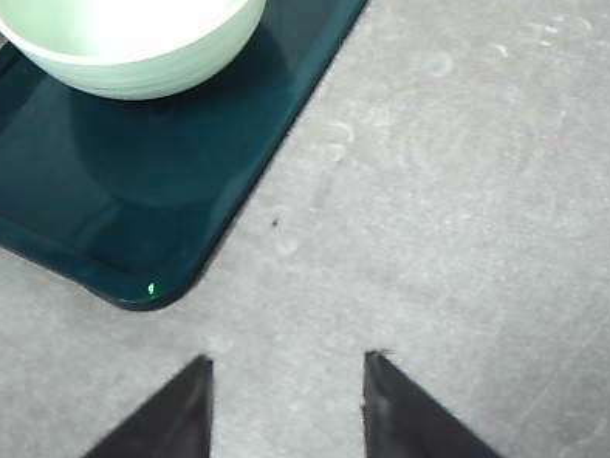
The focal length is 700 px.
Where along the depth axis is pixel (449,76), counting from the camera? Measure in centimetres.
About 34 cm
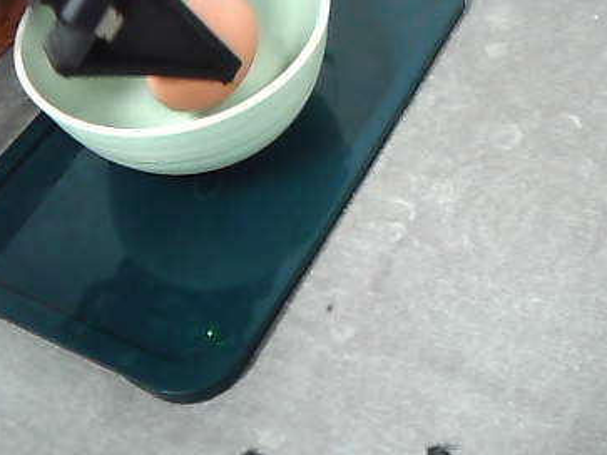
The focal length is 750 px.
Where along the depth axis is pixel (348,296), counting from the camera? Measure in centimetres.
About 31 cm
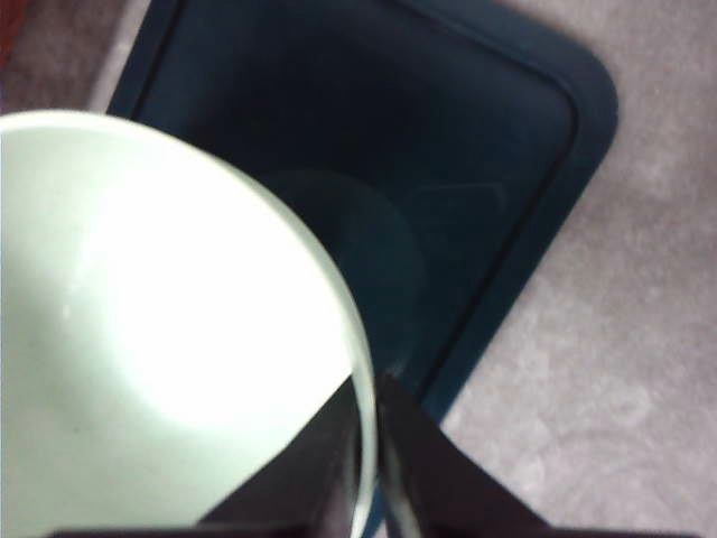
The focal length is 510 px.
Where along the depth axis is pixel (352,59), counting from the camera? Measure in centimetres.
About 17 cm
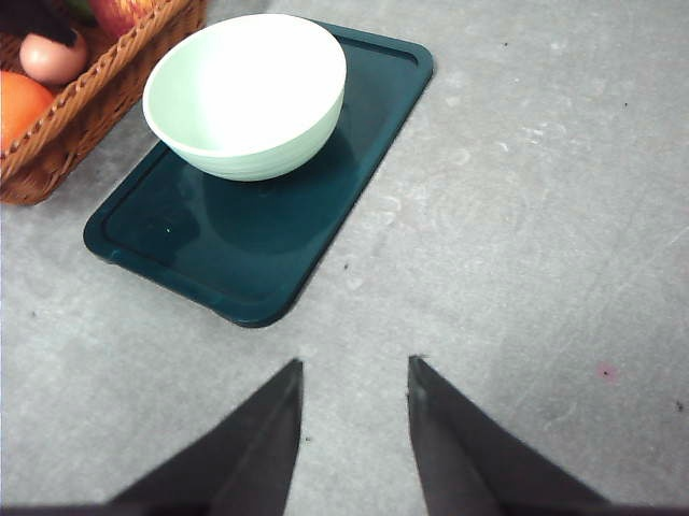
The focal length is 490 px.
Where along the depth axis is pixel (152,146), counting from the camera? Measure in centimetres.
About 38 cm
